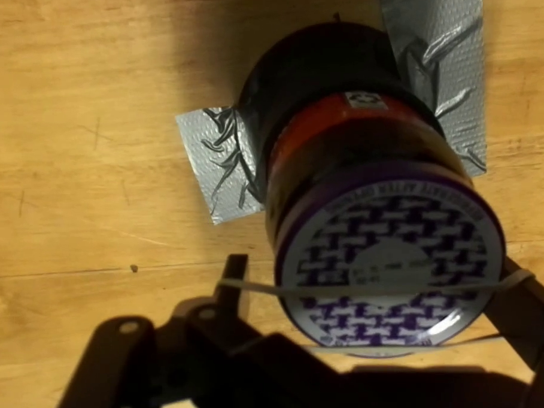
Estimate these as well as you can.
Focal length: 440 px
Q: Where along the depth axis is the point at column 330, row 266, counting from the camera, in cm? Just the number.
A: 12.7
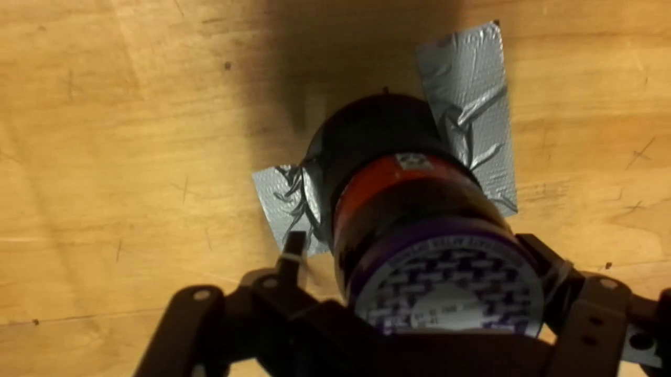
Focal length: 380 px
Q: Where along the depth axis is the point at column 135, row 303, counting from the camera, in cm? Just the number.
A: 28.3
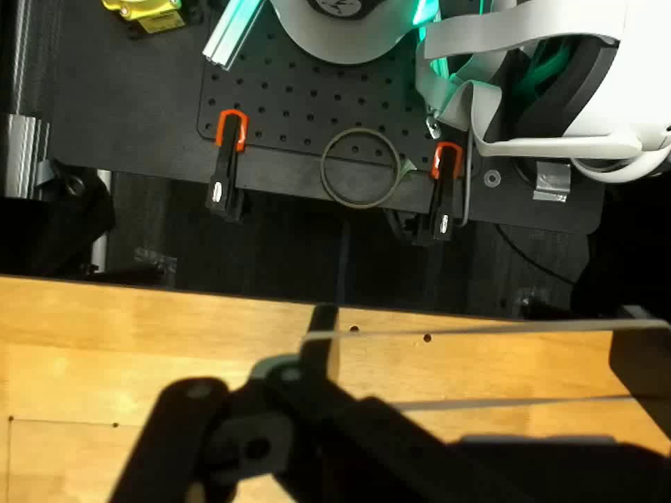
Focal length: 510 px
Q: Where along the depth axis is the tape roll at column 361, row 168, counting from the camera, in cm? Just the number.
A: 59.0
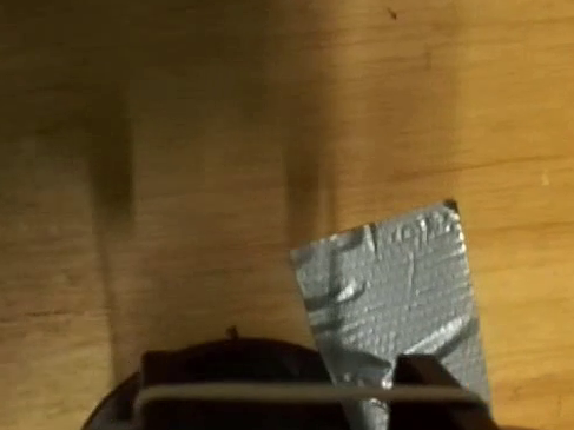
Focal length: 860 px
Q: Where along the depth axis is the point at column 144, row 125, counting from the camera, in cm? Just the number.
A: 22.1
